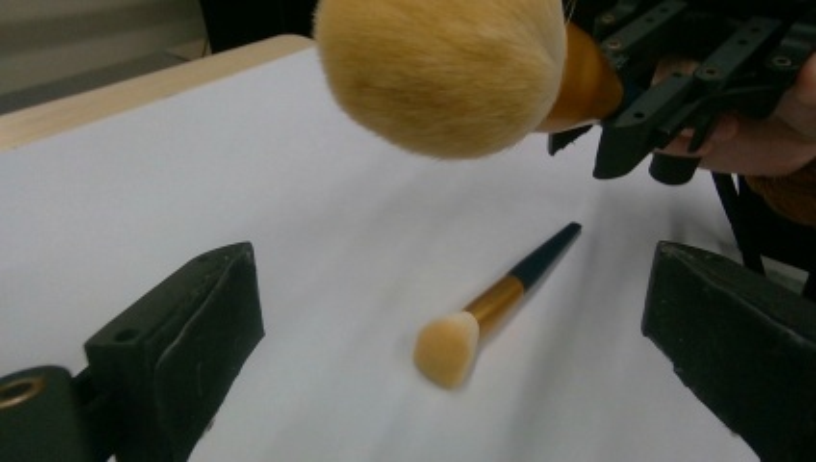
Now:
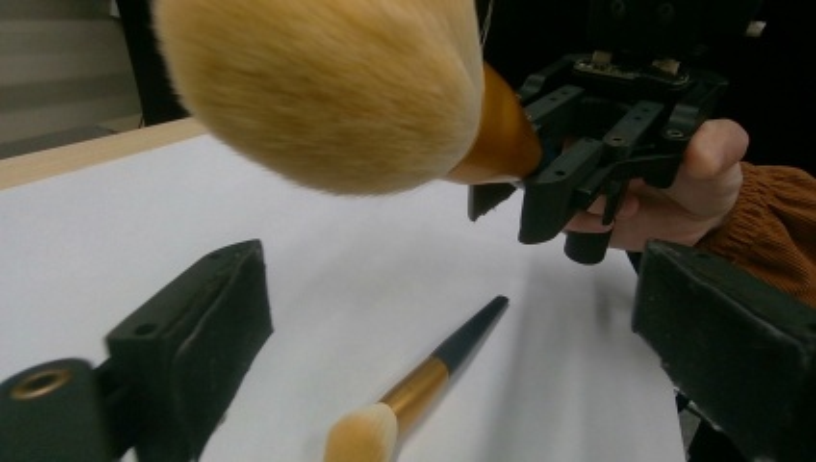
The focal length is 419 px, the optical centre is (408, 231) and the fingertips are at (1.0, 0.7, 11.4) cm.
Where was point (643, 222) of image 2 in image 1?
[742, 144]
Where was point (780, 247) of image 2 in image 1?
out of view
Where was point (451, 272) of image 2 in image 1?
[524, 198]
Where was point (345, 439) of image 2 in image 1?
[434, 339]
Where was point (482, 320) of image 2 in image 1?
[554, 246]
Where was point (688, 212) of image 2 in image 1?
[796, 133]
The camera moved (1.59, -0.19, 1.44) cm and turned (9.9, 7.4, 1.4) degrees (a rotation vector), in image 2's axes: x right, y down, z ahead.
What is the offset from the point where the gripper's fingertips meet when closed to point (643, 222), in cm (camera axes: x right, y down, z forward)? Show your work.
Same point in image 1: (742, 144)
Lens distortion: small, but there's too little parallax to triangulate reliably
Estimated depth ≈ 21.4 cm
Right of the camera = (x − centre x) × depth ÷ focal length = (643 − 408) × 21.4 ÷ 419 = 12.0 cm
Down from the camera = (y − centre y) × depth ÷ focal length = (222 − 231) × 21.4 ÷ 419 = -0.5 cm
Offset = (right, down, depth) − fingertips = (12.0, -0.5, 21.4) − (1.0, 0.7, 11.4) = (11.0, -1.2, 10.0) cm
Between the fingers? no
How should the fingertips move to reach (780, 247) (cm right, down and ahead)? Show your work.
Same point in image 1: out of view, so can't triangulate
Estimated depth ≈ 24.4 cm
Right of the camera ≈ 21.9 cm
Down from the camera ≈ 0.9 cm
Offset = (right, down, depth) − fingertips = (21.9, 0.9, 24.4) − (1.0, 0.7, 11.4) = (20.9, 0.2, 13.0) cm
Between the fingers? no
